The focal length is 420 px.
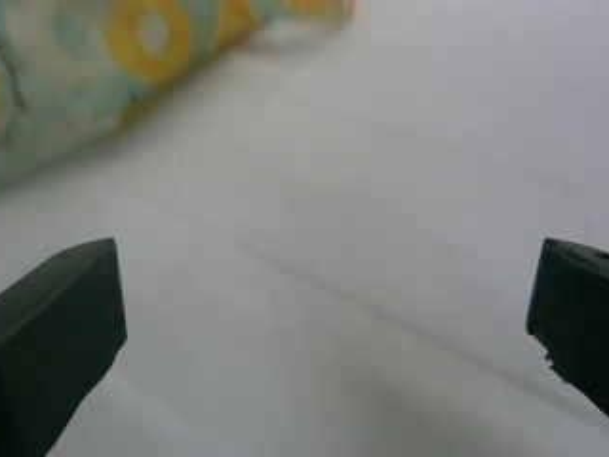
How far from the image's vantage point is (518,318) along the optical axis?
151 millimetres

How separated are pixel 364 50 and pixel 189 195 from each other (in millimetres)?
138

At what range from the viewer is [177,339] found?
14.8 centimetres

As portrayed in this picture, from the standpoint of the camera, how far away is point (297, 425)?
5.15 inches

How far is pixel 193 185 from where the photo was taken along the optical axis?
0.191 metres

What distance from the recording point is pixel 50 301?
63 millimetres

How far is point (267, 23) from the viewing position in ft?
0.867

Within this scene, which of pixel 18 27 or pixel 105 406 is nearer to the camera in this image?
pixel 105 406

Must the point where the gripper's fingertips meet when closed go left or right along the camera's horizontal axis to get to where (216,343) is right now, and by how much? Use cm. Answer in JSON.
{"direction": "left", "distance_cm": 3.6}

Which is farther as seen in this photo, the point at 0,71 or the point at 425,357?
the point at 0,71

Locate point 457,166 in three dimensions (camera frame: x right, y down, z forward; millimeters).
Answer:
(71, -29, 194)

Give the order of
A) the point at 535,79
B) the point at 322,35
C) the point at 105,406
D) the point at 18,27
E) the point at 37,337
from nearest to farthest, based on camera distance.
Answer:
1. the point at 37,337
2. the point at 105,406
3. the point at 18,27
4. the point at 535,79
5. the point at 322,35

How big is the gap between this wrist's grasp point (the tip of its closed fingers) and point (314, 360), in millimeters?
50

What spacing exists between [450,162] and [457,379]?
0.100 m

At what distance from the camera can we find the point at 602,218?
17.5 cm

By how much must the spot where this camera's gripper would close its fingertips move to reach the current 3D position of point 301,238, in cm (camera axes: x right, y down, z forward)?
(-0.5, -0.2, 6.0)

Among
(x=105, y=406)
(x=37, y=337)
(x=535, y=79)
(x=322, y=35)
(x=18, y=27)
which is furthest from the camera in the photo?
(x=322, y=35)

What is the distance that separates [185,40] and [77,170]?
0.284ft

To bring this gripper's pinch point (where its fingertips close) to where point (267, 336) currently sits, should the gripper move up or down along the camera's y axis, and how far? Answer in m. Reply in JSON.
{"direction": "down", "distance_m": 0.032}

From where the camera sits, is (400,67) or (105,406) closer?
(105,406)

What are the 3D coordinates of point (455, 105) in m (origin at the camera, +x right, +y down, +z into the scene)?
(0.078, -0.064, 0.218)

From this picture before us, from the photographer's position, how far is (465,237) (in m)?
0.172

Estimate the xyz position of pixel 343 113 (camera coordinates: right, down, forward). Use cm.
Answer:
(2.0, -6.0, 21.6)

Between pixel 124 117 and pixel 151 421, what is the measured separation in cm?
15.8

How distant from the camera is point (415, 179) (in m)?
0.190

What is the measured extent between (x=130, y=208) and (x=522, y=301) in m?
0.165

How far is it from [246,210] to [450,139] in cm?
10.5
